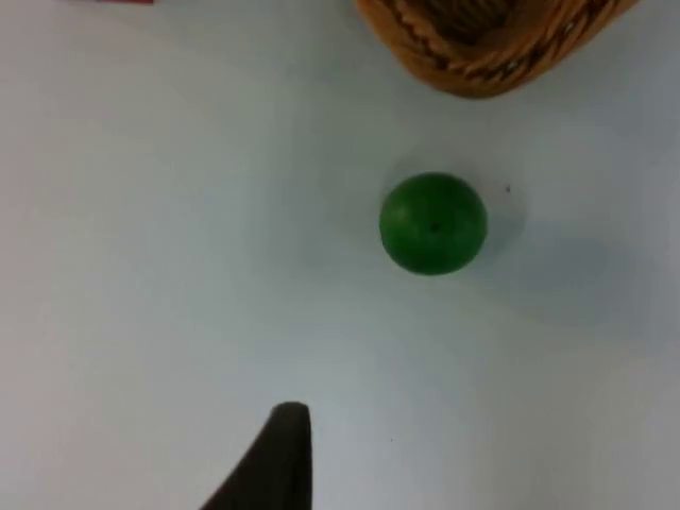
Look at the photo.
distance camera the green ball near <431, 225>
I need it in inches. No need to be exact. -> Around 10 in
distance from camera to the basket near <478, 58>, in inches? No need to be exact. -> Around 9 in
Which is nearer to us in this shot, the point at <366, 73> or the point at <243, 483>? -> The point at <243, 483>
